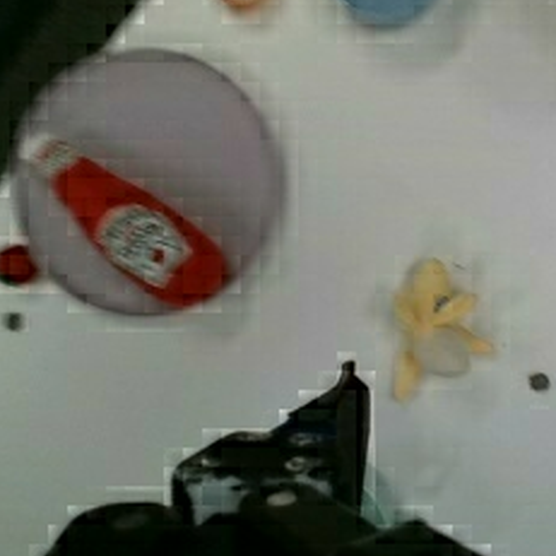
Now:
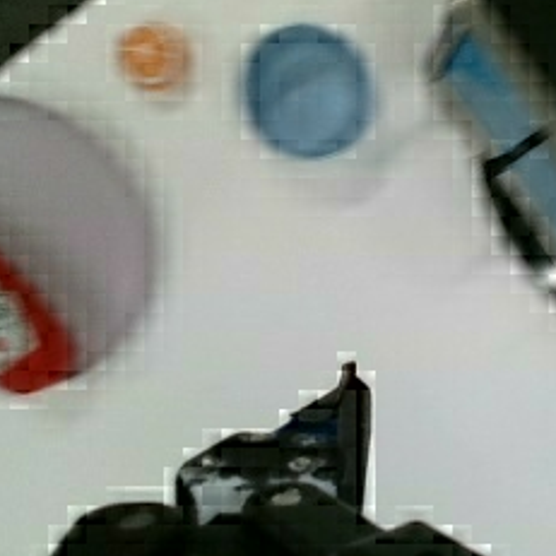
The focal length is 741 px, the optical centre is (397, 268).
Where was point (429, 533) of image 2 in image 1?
on the gripper
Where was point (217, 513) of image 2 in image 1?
on the gripper
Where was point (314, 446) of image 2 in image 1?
on the gripper
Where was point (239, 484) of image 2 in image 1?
on the gripper
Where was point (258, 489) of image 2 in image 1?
on the gripper
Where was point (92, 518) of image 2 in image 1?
on the gripper
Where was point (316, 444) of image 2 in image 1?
on the gripper
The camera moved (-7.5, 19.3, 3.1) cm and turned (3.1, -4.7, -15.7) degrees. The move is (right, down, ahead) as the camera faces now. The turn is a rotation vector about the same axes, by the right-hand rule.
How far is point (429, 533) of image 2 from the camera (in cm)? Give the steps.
Match in image 1: it moves with the camera, so can't triangulate
Estimated depth: about 8.4 cm
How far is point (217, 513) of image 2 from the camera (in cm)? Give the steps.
Match in image 1: it moves with the camera, so can't triangulate
Estimated depth: about 10.6 cm
